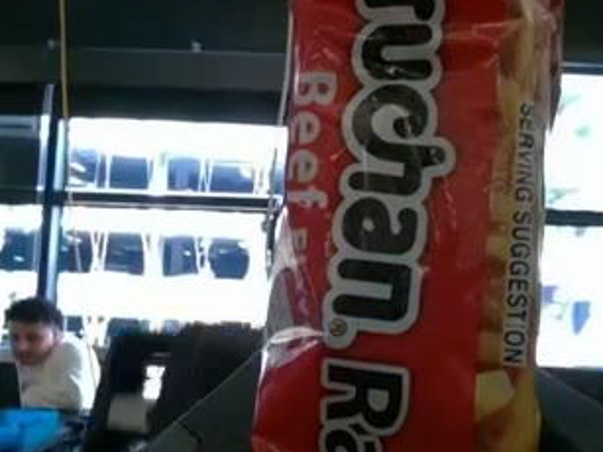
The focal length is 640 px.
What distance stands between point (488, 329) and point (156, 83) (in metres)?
3.523

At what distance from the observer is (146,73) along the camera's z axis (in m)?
3.422

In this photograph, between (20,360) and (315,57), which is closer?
(315,57)

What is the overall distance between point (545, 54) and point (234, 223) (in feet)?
11.098

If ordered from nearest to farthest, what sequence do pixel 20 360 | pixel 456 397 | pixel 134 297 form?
pixel 456 397 < pixel 20 360 < pixel 134 297

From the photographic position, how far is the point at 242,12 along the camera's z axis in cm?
345.5

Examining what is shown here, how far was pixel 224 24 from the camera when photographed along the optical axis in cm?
345.1

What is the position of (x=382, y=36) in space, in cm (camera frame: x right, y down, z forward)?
(0.9, -2.1, 7.2)

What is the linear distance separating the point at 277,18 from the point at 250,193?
3.097 ft

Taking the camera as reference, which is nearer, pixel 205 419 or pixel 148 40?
pixel 205 419

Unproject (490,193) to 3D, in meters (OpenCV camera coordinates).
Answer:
(0.021, -0.003, 0.069)

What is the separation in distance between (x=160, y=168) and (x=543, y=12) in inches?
137.21

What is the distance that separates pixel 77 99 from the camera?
3.485 meters

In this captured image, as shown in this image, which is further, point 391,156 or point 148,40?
point 148,40

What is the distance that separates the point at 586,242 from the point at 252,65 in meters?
2.057

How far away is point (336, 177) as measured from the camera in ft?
0.233

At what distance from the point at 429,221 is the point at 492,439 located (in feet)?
0.080

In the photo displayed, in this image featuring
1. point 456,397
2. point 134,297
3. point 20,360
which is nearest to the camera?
point 456,397

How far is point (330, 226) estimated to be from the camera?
0.232 feet

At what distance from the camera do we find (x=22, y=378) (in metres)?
2.218

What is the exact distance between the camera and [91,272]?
3416 mm

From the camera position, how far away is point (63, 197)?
3.438 m

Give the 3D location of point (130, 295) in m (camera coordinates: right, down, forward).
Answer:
(-0.908, 0.374, 3.401)
